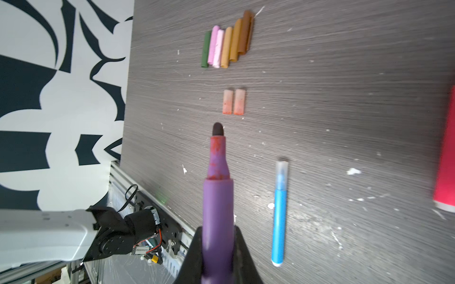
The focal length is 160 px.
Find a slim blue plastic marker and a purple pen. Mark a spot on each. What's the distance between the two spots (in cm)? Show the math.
Slim blue plastic marker: at (282, 165), depth ~ 21.5 cm
Purple pen: at (218, 184), depth ~ 7.2 cm
Difference across the image ~ 8.5 cm
Depth difference = 21.5 - 7.2 = 14.3 cm
Distance = sqrt(difference across the image**2 + depth difference**2) = sqrt(8.5**2 + 14.3**2) = 16.6 cm
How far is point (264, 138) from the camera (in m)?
0.241
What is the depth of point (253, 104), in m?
0.251
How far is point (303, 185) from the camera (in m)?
0.207
